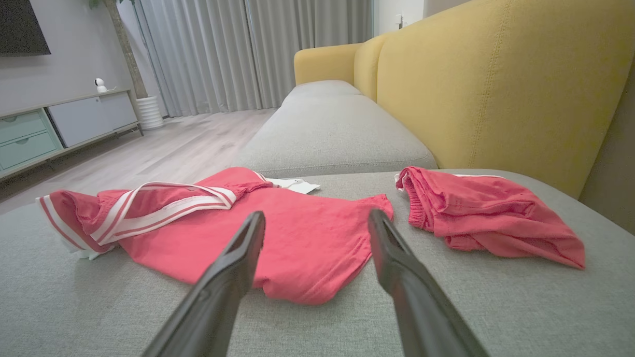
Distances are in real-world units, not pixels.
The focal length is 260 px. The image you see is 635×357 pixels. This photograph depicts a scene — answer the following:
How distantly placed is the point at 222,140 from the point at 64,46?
66.40 inches

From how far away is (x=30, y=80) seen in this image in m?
1.945

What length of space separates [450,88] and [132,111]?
10.134ft

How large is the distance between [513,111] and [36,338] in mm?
759

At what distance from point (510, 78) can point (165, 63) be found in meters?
4.184

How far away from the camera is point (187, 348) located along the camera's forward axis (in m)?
0.052

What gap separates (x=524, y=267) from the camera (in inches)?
9.16

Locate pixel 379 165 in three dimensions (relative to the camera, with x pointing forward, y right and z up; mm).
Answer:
(620, 149, 32)

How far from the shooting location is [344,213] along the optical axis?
0.297m

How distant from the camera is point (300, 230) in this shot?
26.8 centimetres

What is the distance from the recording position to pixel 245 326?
195 millimetres

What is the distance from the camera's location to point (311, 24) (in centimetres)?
335.9

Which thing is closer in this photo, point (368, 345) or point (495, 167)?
point (368, 345)

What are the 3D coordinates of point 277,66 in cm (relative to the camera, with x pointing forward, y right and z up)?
(356.1, -55.0, 151.3)

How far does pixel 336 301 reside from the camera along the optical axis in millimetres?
211

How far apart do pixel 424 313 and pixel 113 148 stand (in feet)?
10.096

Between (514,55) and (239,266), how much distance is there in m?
0.612

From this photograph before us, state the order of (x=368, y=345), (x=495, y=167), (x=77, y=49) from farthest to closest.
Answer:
(x=77, y=49) > (x=495, y=167) > (x=368, y=345)

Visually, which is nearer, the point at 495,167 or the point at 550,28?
the point at 550,28

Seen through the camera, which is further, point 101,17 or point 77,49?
point 101,17

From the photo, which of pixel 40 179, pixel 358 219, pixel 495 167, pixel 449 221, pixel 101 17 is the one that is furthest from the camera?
pixel 101 17

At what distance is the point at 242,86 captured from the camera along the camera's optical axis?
368.1cm

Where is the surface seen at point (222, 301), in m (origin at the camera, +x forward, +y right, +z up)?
(0.067, -0.026, -0.034)
